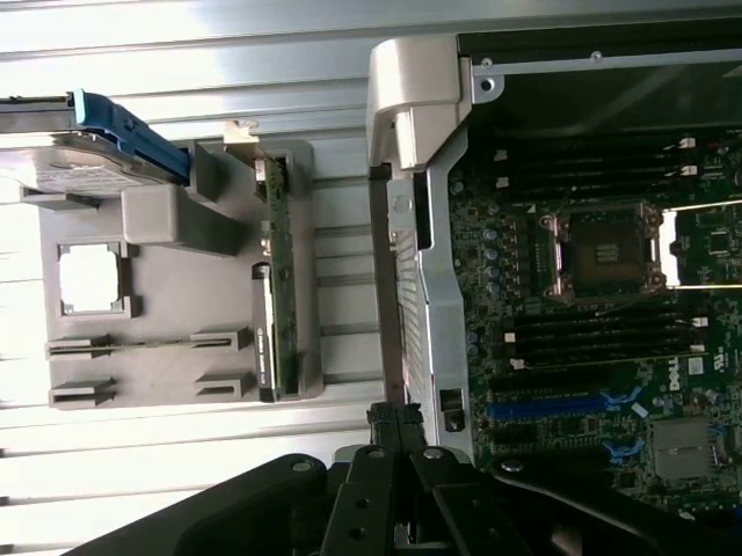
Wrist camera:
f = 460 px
### How far should the jaws open to grab the CPU socket near (606, 243)?
Probably around 8.3 centimetres.

### At what distance from the camera does the CPU socket near (606, 243) appear?
35.4 centimetres, roughly.

